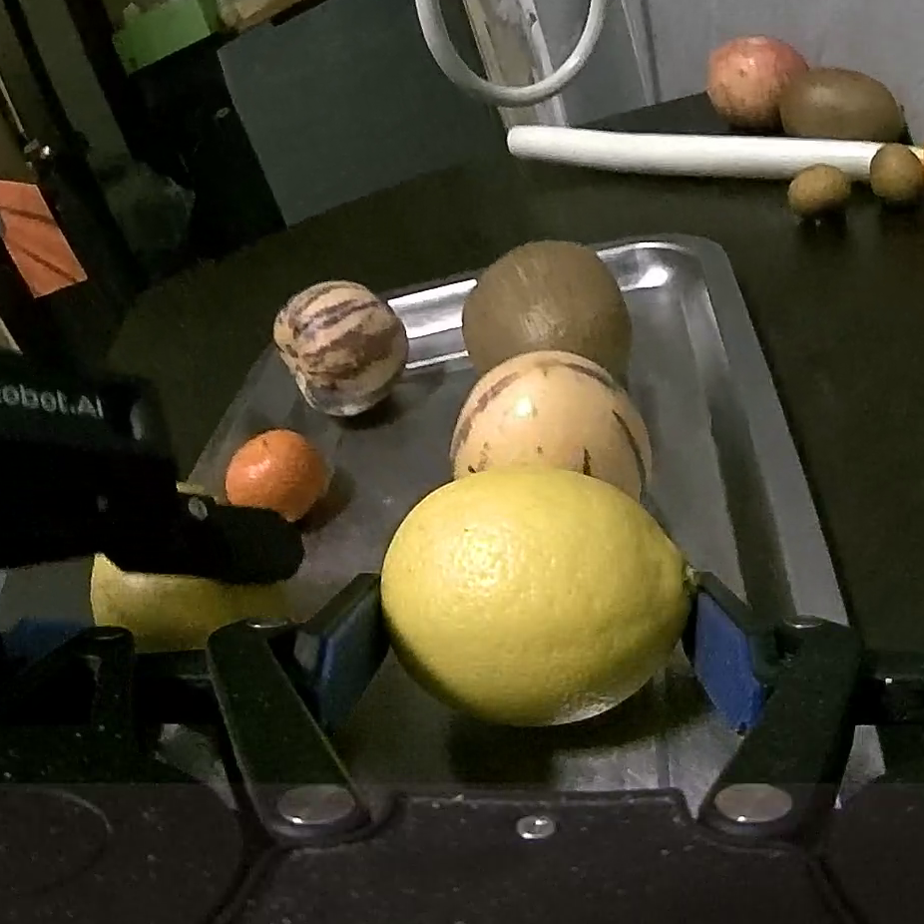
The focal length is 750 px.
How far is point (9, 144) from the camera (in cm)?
119.0
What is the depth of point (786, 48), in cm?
39.0
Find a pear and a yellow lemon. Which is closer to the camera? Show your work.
Pear: at (170, 606), depth ≈ 15.4 cm
Yellow lemon: at (534, 596), depth ≈ 11.3 cm
Depths: 11.3 < 15.4
Closer: yellow lemon
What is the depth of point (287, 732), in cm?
6.8
